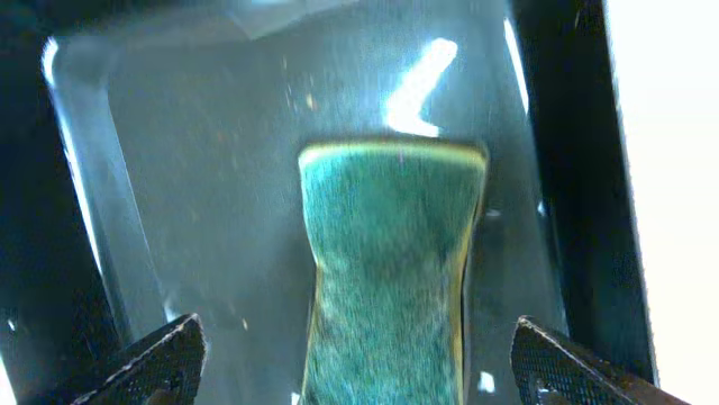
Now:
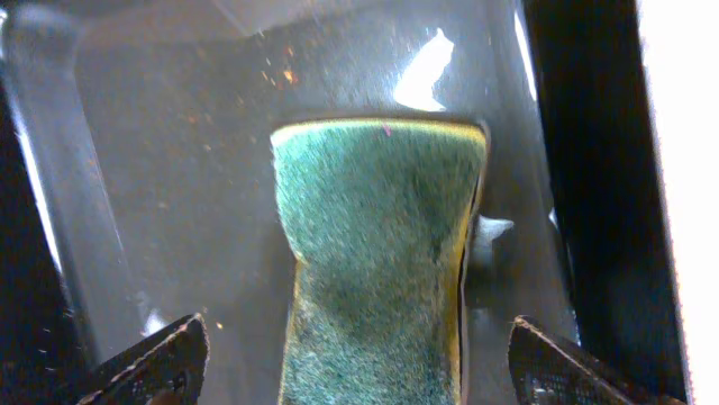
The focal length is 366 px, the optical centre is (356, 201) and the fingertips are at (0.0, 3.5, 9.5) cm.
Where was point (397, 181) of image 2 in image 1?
[408, 201]
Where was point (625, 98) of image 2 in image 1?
[601, 125]
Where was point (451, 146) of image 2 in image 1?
[455, 171]
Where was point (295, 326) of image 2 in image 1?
[317, 326]
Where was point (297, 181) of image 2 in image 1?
[321, 200]
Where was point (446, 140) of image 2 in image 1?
[451, 165]
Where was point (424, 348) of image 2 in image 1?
[431, 345]
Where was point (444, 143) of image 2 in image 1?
[449, 168]
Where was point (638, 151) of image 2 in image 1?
[614, 168]
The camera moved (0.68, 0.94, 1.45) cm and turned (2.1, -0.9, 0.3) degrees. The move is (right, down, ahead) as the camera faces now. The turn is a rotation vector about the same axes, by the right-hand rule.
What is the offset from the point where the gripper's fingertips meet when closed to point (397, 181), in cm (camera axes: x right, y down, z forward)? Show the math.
In image 1: (408, 201)
Lens distortion: small
Without the rotation = (408, 201) rotated by (-2.1, 0.9, -0.3) degrees = (414, 214)
Disparity in y = 214 - 181 = 33 px
Pixels from centre = 214 - 201 = 13 px
Depth = (focal length * move down - pixels from centre * move ahead) / disparity = (366 * 0.94 - 13 * 1.45) / 33 = (344.04 - 18.85) / 33 = 325.19 / 33 = 9.9 cm
Right of the camera = (x - centre x) * depth / focal length = (397 - 356) * 9.9 / 366 = 1.1 cm
Down from the camera = (y - centre y) * depth / focal length = (181 - 201) * 9.9 / 366 = -0.5 cm
From the fingertips = (right, down, depth) - fingertips = (1.1, -0.5, 9.9) - (0.0, 3.5, 9.5) = (1.1, -4.0, 0.4) cm
Between the fingers? no
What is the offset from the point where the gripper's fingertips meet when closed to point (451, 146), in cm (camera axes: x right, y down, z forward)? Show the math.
In image 1: (455, 171)
Lens distortion: small
Without the rotation = (455, 171) rotated by (-2.1, 0.9, -0.3) degrees = (461, 184)
Disparity in y = 184 - 146 = 38 px
Pixels from centre = 184 - 201 = -17 px
Depth = (focal length * move down - pixels from centre * move ahead) / disparity = (366 * 0.94 - (-17) * 1.45) / 38 = (344.04 - (-24.65)) / 38 = 368.69 / 38 = 9.7 cm
Right of the camera = (x - centre x) * depth / focal length = (451 - 356) * 9.7 / 366 = 2.5 cm
Down from the camera = (y - centre y) * depth / focal length = (146 - 201) * 9.7 / 366 = -1.5 cm
From the fingertips = (right, down, depth) - fingertips = (2.5, -1.5, 9.7) - (0.0, 3.5, 9.5) = (2.5, -5.0, 0.2) cm
Between the fingers? no
